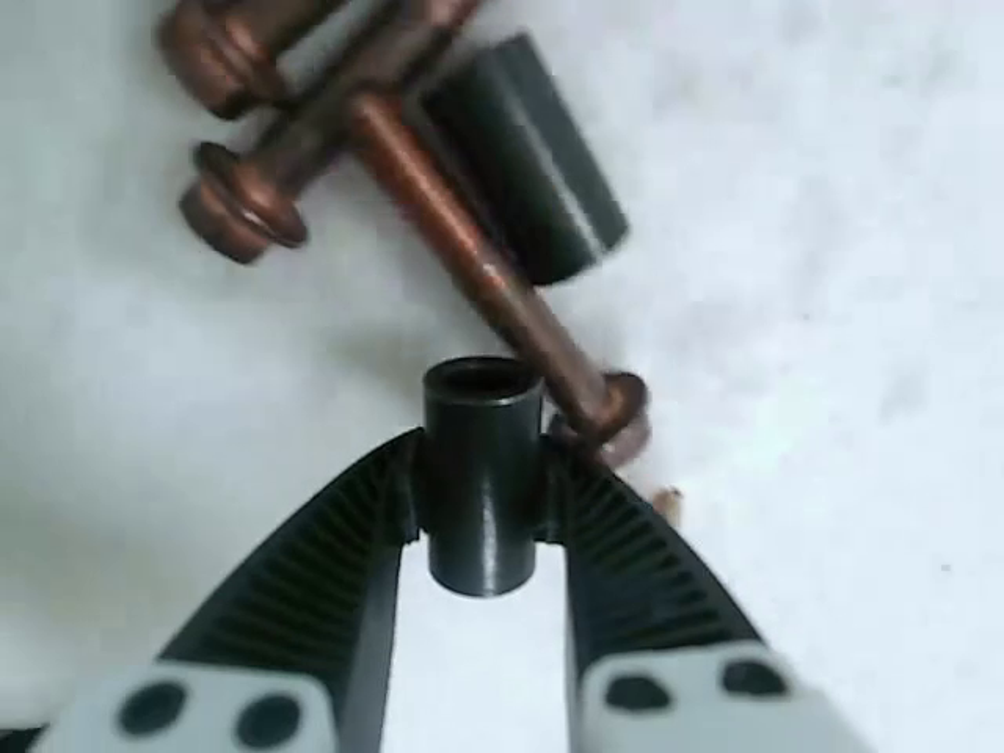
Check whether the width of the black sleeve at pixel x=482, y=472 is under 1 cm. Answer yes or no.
No
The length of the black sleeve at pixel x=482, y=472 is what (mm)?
Best guess, 41 mm.
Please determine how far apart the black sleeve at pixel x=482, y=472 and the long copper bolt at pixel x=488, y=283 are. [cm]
~3 cm
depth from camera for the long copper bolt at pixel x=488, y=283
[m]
It's roughly 0.11 m from the lens.
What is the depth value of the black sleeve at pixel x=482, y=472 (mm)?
115 mm.
